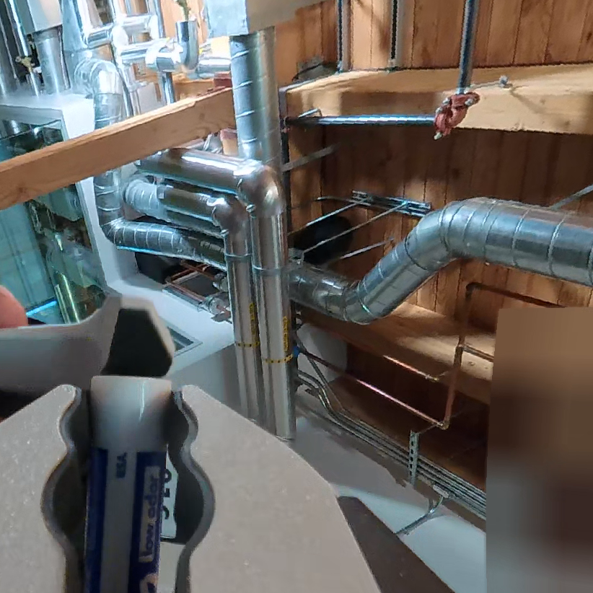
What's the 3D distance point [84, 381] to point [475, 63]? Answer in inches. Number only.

125.8

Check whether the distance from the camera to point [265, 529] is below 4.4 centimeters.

no

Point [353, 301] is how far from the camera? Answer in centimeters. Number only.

293.8

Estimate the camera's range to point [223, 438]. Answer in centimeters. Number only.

10.5

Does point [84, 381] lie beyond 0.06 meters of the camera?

yes

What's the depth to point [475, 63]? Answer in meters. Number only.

3.109

